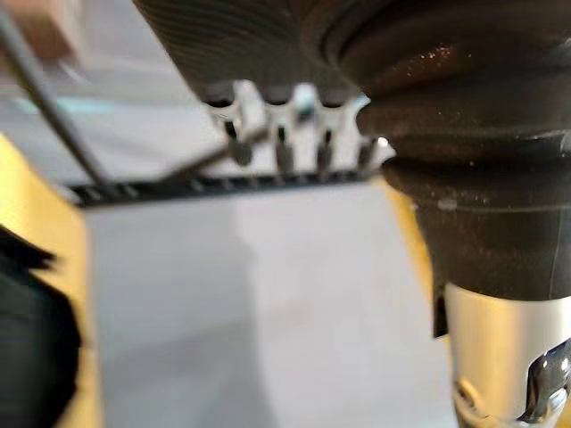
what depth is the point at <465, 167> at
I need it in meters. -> 0.052 meters
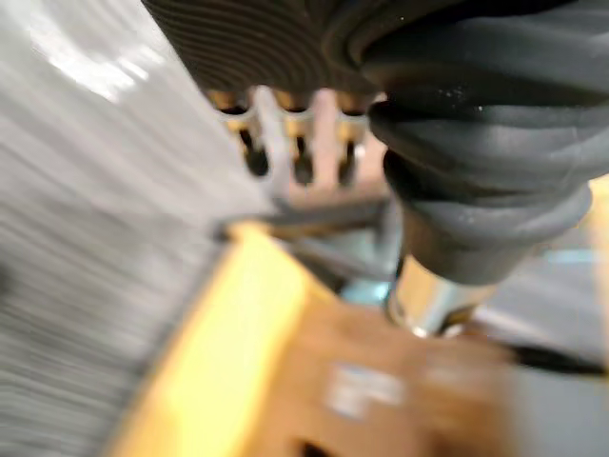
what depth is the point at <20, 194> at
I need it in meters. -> 0.423 meters
